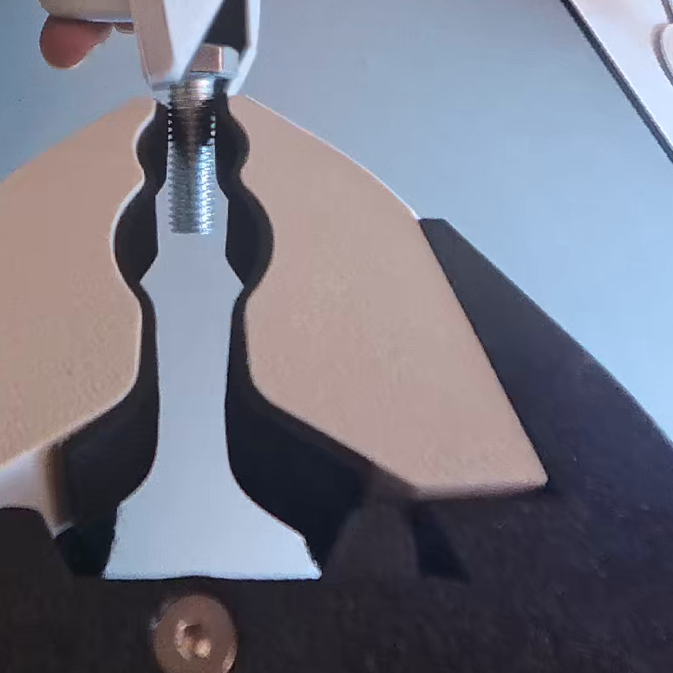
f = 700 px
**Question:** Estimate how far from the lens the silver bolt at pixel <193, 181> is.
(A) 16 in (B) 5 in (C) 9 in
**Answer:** (B)

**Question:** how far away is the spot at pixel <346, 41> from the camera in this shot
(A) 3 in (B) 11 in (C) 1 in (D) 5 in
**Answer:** (B)

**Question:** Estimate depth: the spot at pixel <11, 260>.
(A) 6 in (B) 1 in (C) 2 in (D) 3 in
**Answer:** (D)

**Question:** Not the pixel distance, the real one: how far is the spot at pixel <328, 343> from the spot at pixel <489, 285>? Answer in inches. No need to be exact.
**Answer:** 1 in

